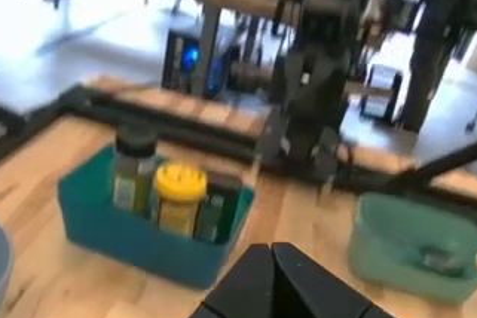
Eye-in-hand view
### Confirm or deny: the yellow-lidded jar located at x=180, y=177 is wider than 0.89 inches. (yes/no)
Yes.

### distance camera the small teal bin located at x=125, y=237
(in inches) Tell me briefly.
Somewhere near 18.7 inches.

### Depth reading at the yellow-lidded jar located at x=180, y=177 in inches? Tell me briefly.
Around 17.7 inches.

